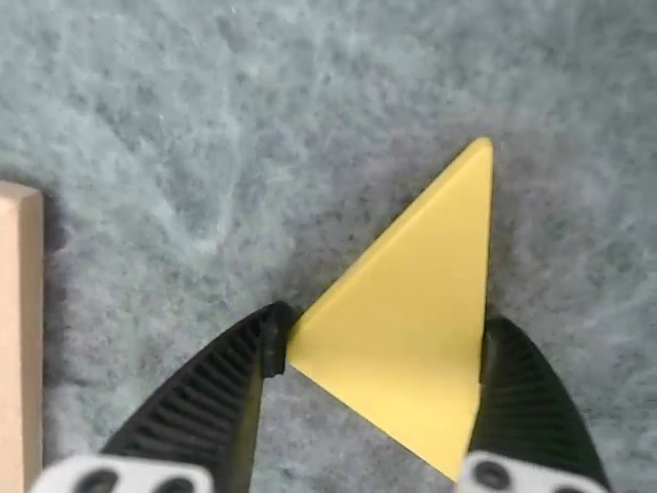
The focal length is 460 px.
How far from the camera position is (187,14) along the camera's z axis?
0.091m

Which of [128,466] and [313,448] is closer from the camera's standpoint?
[128,466]

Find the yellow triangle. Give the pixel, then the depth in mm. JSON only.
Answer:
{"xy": [411, 309], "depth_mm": 105}

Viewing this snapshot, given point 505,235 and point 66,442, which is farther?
point 66,442

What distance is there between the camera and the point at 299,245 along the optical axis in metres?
0.109

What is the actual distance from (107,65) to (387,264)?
7.1 cm

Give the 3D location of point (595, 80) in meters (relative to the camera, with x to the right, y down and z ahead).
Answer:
(0.053, -0.034, 0.095)

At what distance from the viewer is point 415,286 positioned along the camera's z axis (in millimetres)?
103

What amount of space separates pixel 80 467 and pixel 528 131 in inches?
4.04

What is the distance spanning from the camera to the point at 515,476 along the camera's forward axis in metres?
0.072

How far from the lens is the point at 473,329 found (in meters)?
0.106

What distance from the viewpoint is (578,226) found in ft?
0.348

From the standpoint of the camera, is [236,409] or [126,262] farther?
[126,262]

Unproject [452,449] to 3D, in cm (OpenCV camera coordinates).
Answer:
(2.9, 5.2, 11.9)

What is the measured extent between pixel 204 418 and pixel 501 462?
0.052 meters

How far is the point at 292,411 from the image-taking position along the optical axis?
5.03 inches

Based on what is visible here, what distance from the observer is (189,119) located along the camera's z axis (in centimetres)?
9.8

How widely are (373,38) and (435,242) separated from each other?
4.3 centimetres
